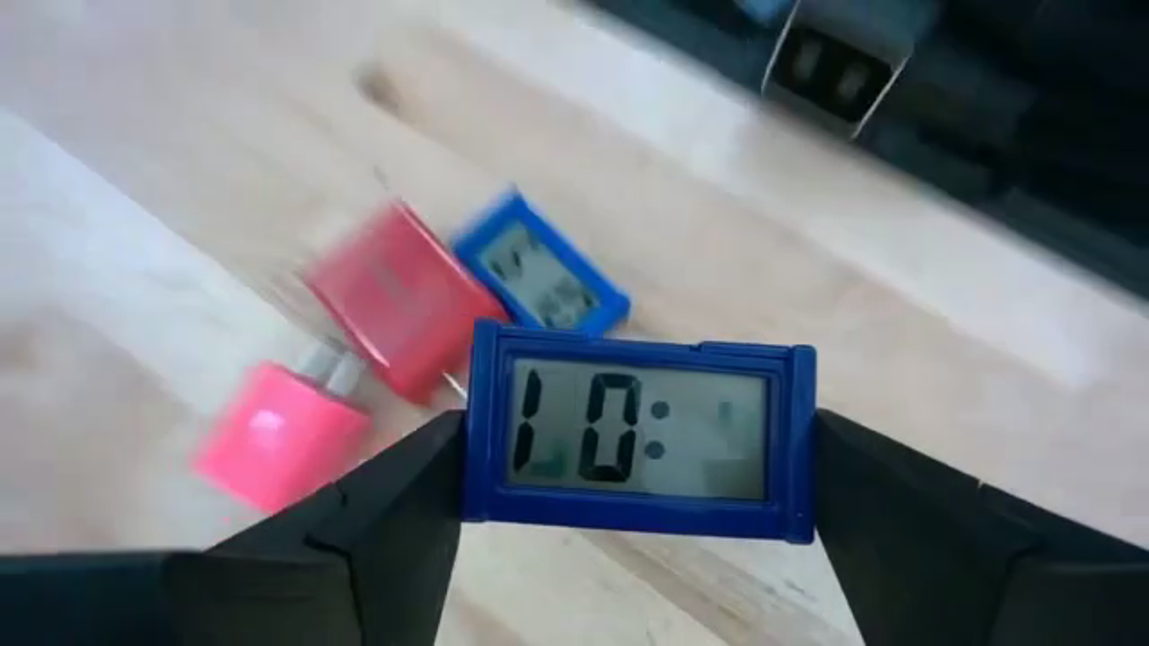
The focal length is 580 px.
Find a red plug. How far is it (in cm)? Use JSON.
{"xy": [280, 447], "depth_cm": 17.4}
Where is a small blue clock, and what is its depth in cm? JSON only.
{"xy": [557, 295], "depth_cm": 20.0}
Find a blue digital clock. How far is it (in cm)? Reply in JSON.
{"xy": [636, 436], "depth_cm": 9.8}
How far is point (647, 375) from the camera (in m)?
0.101
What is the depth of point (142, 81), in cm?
25.1
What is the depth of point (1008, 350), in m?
0.207
